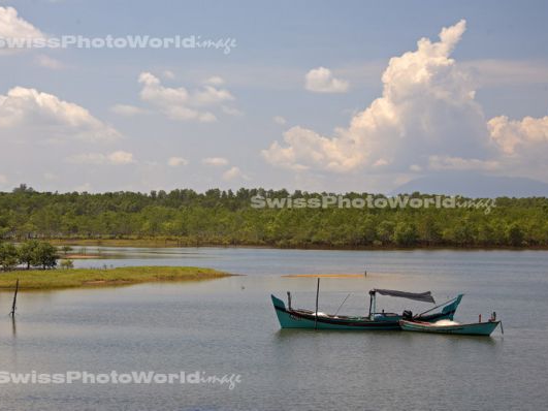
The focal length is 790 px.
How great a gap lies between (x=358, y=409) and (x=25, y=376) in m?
22.2

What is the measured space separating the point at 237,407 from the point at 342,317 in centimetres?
2749

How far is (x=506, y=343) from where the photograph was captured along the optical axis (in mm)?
65350

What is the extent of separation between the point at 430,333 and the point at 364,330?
5740 millimetres

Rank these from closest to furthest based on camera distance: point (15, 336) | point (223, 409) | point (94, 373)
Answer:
point (223, 409), point (94, 373), point (15, 336)

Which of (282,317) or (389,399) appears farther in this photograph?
(282,317)

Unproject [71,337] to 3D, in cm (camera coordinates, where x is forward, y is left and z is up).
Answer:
(6608, 1708, -1111)

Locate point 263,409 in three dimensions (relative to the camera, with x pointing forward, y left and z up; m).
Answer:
(44.50, 0.59, -11.54)

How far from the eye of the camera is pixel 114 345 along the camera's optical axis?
6278 centimetres

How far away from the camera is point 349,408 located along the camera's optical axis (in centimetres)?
4486

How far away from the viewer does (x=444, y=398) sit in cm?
4747

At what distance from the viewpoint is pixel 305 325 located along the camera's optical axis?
70.9 meters

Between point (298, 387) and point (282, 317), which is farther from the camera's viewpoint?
point (282, 317)

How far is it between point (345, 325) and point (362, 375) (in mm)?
17091

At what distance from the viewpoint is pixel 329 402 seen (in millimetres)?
46221

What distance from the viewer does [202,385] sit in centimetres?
4958

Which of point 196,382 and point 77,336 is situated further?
point 77,336

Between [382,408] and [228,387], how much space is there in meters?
9.92

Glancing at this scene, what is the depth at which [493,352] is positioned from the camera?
61.5 metres

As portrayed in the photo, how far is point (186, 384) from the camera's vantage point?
164ft

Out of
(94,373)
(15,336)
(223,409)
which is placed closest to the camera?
(223,409)

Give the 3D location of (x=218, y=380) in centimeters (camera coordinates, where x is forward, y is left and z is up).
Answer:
(5079, 361, -1132)

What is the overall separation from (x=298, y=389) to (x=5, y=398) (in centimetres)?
1765
